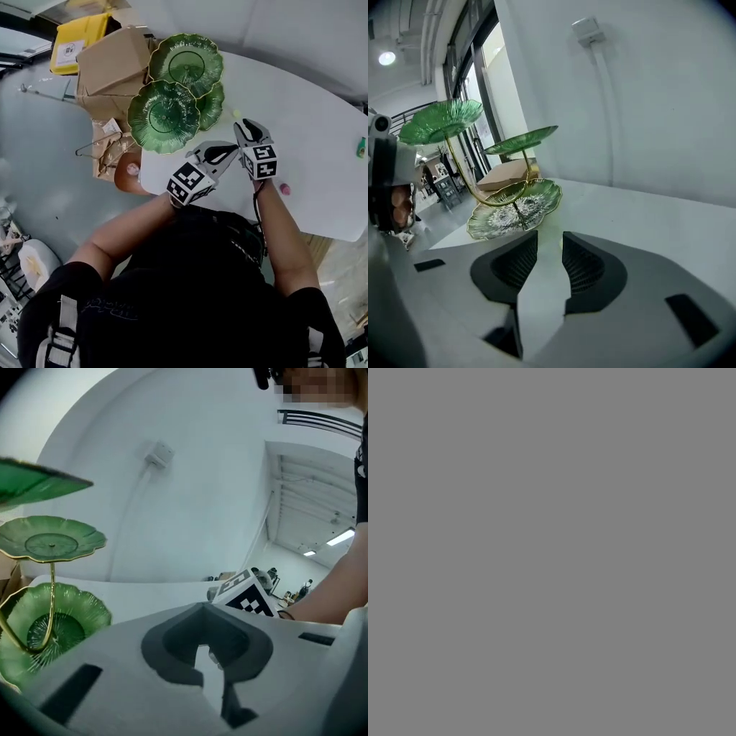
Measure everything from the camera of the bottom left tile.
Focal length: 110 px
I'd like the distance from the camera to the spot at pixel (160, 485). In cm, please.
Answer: 42 centimeters
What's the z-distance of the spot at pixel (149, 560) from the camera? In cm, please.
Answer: 54 centimeters
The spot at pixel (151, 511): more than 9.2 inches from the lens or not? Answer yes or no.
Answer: Yes
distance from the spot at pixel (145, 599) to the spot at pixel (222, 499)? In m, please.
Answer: 0.76 meters
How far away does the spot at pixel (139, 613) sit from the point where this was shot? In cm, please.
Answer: 29 centimeters
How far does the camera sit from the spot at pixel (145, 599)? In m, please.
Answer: 0.36 meters
